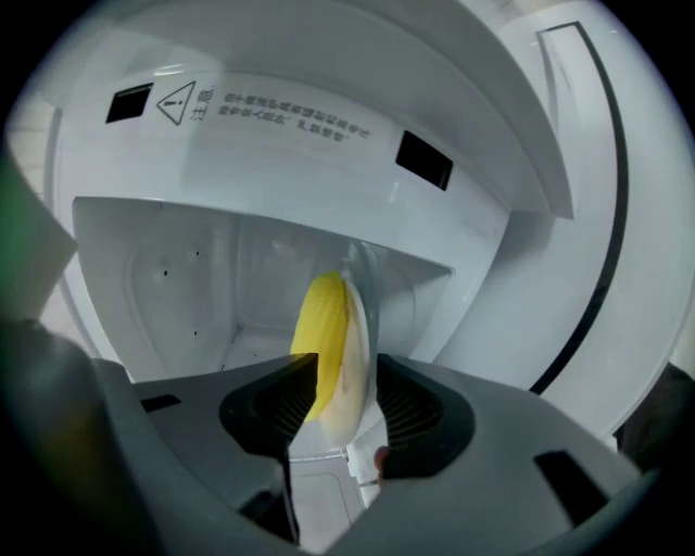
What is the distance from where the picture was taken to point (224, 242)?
0.24 m

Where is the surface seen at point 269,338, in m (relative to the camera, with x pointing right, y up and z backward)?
(-0.173, -0.136, -0.331)

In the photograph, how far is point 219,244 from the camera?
230 mm

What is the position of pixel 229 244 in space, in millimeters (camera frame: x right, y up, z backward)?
(-207, 56, -249)

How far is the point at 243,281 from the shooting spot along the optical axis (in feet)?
0.97

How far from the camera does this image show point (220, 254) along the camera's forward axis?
0.24 m

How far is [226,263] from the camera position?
0.26m

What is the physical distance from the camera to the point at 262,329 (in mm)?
342

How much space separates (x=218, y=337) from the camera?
0.26m

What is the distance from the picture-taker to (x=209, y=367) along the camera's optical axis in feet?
0.68

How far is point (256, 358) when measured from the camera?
283 mm
